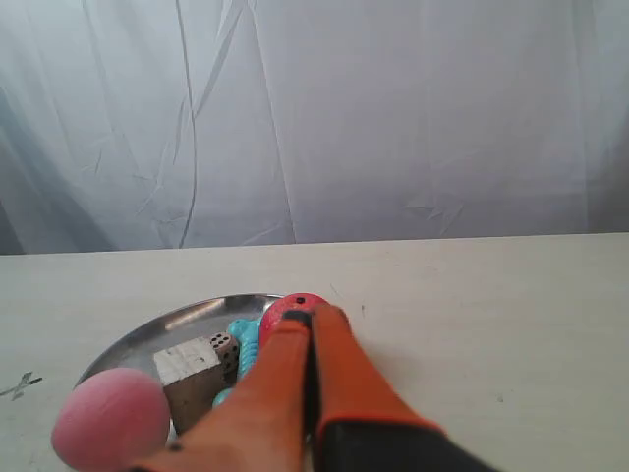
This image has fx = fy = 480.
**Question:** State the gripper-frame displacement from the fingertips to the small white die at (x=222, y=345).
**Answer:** 0.08 meters to the left / 0.21 meters down / 0.29 meters forward

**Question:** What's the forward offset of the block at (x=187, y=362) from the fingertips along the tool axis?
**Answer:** roughly 0.25 meters

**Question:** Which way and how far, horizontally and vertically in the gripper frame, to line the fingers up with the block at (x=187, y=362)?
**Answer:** 0.10 meters to the left / 0.19 meters down

